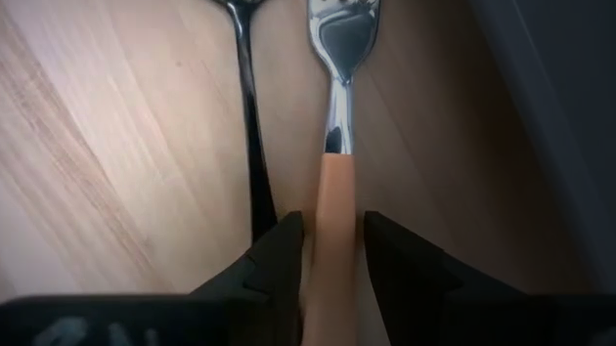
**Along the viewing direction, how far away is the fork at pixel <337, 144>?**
3.8 in

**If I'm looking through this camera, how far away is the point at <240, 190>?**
3.9 in

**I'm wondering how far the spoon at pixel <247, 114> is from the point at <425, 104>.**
2.2 in

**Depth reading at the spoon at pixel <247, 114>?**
3.8 in

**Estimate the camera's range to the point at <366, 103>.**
3.9 in

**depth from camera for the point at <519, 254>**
4.1 in

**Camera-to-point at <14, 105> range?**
3.7 in

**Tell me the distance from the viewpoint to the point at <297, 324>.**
4.0 in

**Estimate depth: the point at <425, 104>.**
3.9 in

